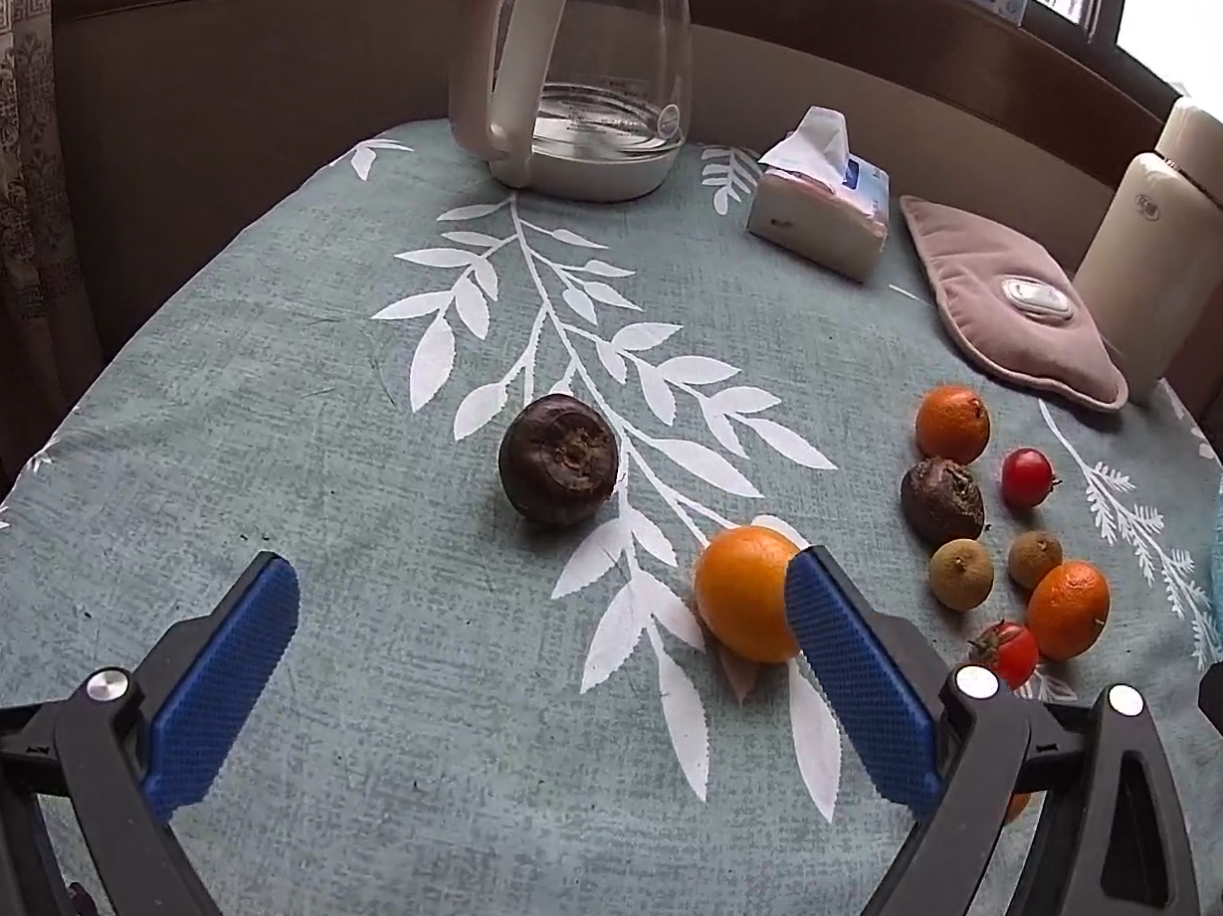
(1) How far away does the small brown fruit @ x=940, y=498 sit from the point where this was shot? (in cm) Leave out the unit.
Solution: 20.6
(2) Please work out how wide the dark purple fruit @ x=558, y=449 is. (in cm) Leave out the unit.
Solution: 4.0
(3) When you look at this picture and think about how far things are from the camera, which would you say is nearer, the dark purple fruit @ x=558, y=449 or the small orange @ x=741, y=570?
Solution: small orange
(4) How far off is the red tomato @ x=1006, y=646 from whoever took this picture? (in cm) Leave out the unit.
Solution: 15.2
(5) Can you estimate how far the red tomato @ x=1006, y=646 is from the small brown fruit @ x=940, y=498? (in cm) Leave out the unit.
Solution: 7.0
